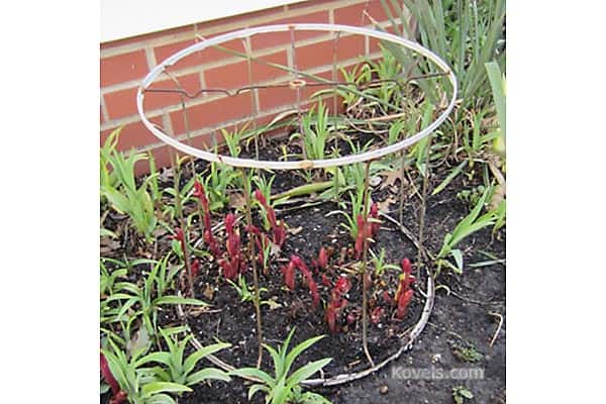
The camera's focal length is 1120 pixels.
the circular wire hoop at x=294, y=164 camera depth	57.8 in
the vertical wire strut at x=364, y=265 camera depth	63.0 in
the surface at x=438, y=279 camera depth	72.7 in
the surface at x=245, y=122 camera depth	84.7 in
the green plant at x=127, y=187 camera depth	74.7 in
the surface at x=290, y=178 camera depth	80.6 in
